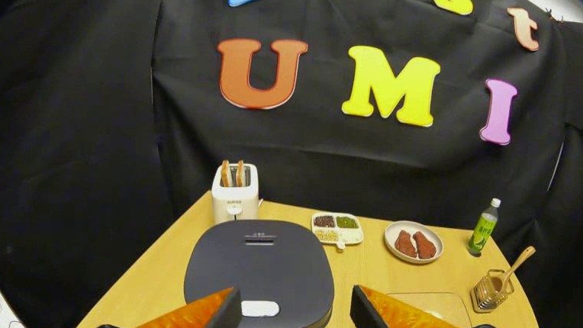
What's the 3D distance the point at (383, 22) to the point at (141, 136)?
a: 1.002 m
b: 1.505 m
a
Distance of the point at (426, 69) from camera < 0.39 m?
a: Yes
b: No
b
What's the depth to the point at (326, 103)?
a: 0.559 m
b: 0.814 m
b
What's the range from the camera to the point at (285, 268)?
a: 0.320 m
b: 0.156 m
a
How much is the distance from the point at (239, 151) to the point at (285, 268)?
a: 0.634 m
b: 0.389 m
a
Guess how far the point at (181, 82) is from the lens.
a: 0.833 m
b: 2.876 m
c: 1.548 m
a
